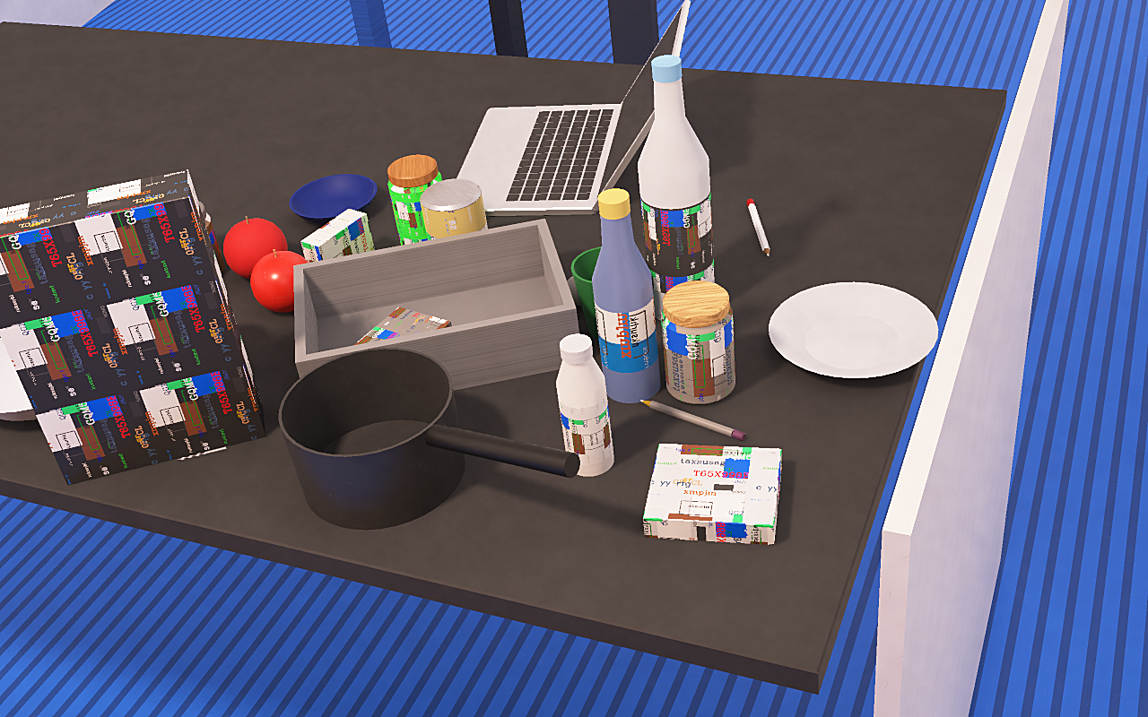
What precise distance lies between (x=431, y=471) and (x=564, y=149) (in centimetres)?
71.7

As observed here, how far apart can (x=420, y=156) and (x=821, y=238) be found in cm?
50.2

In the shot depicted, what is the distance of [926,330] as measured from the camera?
1381mm

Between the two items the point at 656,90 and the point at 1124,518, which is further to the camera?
the point at 1124,518

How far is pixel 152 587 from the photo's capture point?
2560mm

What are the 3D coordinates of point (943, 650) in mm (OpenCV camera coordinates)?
(394, 311, 1384)

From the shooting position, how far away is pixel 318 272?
4.972 feet

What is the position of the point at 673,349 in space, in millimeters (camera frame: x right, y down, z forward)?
(100, -10, 1313)

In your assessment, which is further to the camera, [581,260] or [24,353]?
[581,260]

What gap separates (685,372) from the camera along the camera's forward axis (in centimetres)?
132.1

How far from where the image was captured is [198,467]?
53.29 inches

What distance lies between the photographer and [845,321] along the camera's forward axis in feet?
4.702

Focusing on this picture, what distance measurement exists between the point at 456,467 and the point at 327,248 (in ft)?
1.376

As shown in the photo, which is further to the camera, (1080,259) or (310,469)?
(1080,259)

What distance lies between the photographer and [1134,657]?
7.135 ft

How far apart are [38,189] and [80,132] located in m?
0.187

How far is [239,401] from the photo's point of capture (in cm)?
134.9
